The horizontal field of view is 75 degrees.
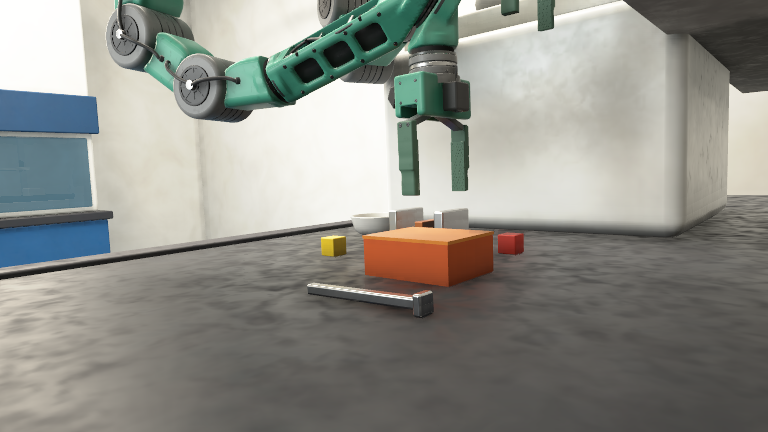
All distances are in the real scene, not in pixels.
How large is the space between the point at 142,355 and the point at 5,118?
3.749 m

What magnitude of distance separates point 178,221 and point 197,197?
307mm

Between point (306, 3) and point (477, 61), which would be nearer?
point (477, 61)

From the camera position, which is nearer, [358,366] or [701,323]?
[358,366]

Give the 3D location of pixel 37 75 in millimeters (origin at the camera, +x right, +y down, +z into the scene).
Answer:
(-2368, -960, 3447)

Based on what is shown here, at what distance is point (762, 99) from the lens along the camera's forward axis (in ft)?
6.869

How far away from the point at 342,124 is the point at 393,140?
100.18 inches

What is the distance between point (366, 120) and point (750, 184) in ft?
7.392

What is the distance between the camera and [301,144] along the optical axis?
4022mm

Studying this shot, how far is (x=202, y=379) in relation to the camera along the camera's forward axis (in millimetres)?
335

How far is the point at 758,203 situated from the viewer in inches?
58.12

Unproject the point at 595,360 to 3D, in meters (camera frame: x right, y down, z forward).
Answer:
(0.144, 0.098, 0.343)

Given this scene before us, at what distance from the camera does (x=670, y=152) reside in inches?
33.20

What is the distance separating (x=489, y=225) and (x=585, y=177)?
0.753 feet

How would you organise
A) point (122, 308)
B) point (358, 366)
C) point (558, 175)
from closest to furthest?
point (358, 366) → point (122, 308) → point (558, 175)

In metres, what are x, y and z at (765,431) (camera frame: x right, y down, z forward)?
(0.186, 0.105, 0.246)

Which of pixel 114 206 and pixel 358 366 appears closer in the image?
pixel 358 366

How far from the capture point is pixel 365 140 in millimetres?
3568

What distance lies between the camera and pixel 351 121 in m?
3.641

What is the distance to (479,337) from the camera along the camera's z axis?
0.398 m

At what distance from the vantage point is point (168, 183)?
15.760ft

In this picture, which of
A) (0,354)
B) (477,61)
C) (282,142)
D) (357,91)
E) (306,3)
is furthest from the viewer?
(282,142)

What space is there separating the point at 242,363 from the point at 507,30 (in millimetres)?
884
